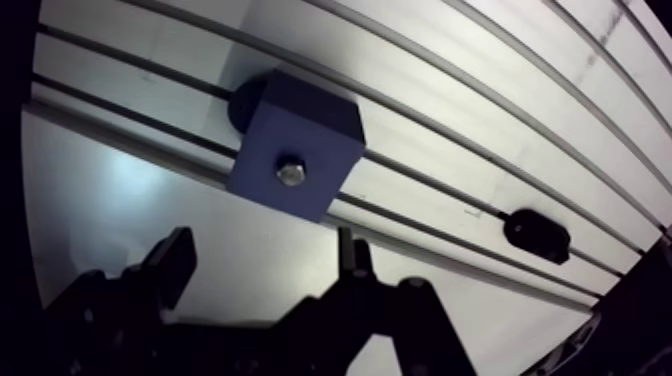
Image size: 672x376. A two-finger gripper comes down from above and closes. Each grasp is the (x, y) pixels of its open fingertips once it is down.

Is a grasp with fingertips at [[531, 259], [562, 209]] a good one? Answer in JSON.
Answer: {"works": true}

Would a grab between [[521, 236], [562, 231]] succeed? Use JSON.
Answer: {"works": false, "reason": "slips"}

